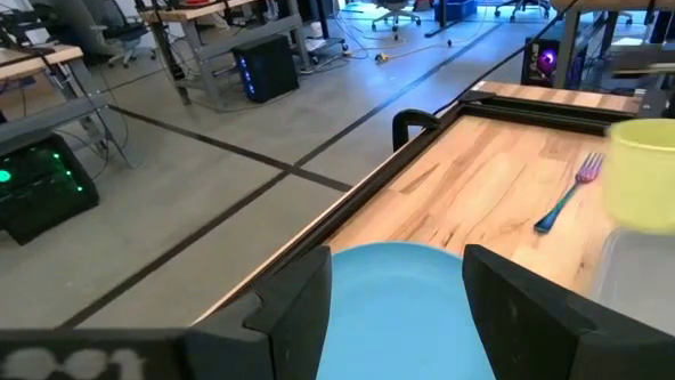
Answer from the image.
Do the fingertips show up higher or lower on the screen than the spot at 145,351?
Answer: higher
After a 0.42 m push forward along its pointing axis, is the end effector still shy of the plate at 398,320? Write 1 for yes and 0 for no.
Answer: 0
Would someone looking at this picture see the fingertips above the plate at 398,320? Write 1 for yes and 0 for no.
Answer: 1
